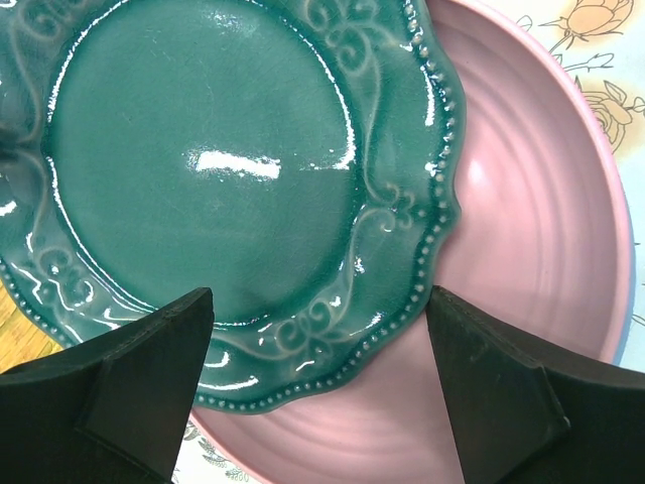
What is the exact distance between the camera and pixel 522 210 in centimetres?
14.8

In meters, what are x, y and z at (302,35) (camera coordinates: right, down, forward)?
(-0.007, -0.078, 0.147)

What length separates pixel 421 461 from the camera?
0.16 m

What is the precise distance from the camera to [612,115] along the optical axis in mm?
135

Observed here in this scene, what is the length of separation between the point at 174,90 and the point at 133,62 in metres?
0.02

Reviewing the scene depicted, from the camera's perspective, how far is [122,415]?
0.273 ft

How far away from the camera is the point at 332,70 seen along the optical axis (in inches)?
5.74

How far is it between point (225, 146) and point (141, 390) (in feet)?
0.35

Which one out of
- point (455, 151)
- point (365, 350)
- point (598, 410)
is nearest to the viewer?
point (598, 410)

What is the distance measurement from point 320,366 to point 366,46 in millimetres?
119

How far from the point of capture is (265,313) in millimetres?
172

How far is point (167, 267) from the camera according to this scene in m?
0.18

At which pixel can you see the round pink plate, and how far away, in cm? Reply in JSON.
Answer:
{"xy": [524, 252], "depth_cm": 14.8}

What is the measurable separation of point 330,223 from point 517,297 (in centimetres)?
7.7

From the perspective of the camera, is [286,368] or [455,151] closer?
[455,151]

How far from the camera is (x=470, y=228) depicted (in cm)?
15.7

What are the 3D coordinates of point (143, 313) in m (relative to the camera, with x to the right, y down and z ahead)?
(-0.084, 0.031, 0.184)

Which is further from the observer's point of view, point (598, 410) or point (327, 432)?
point (327, 432)
